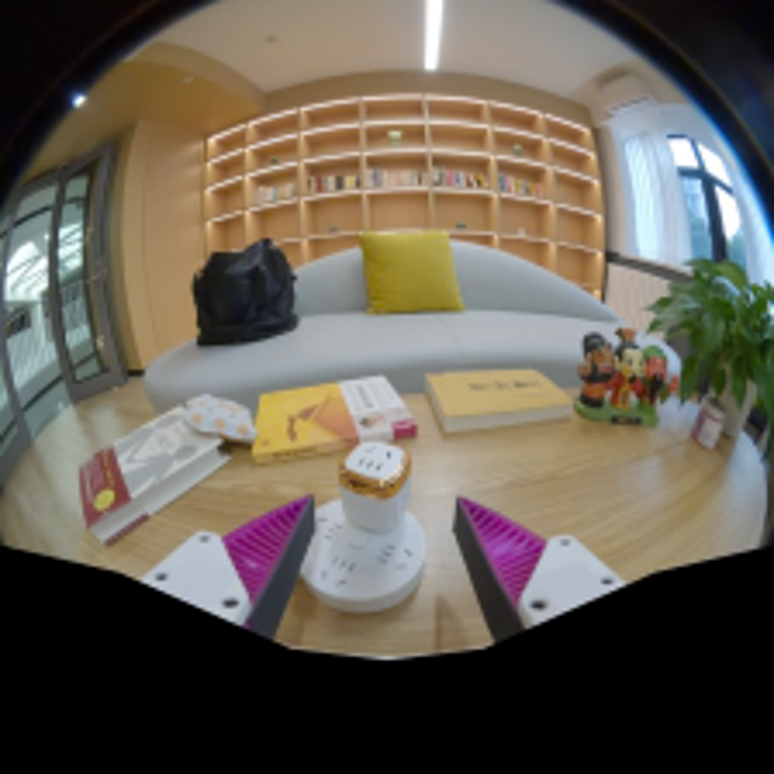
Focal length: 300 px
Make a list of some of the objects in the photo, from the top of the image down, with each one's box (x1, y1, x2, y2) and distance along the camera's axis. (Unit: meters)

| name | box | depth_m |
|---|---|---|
| wooden bookshelf | [204, 93, 605, 297] | 1.996 |
| yellow pillow | [359, 232, 463, 314] | 1.143 |
| black bag | [194, 238, 297, 346] | 0.834 |
| gray sofa | [145, 242, 622, 411] | 1.230 |
| cartoon figurine | [608, 328, 646, 408] | 0.339 |
| cartoon figurine | [577, 332, 615, 408] | 0.355 |
| yellow book | [425, 370, 574, 432] | 0.398 |
| yellow book | [252, 377, 418, 463] | 0.379 |

